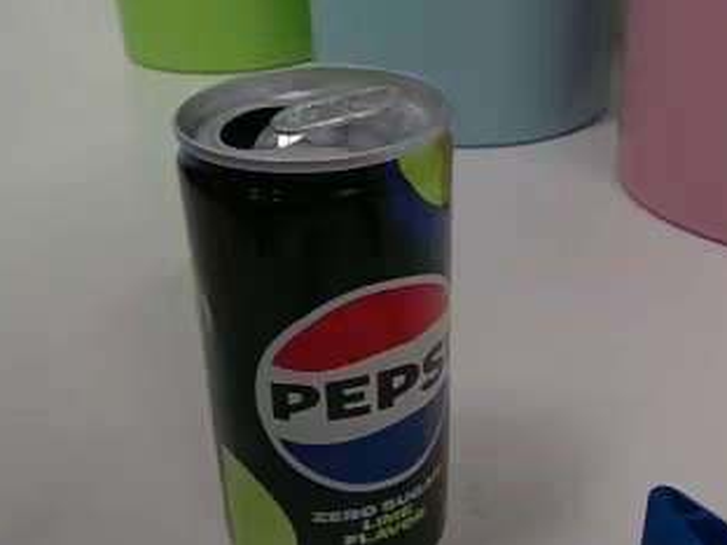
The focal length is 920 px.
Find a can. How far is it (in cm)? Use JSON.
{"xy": [321, 239], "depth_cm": 15.6}
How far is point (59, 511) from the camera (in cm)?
23.2
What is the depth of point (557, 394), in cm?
26.1
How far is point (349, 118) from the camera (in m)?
0.17
